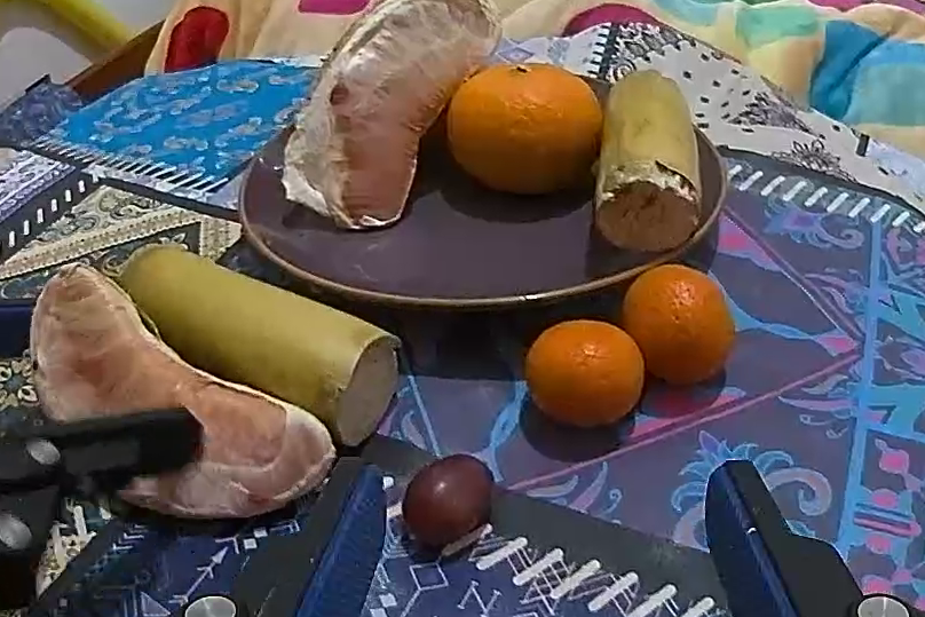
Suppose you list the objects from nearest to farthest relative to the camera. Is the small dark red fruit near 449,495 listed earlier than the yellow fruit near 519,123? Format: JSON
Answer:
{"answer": "yes"}
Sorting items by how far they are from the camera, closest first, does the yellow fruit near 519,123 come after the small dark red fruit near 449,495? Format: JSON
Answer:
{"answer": "yes"}
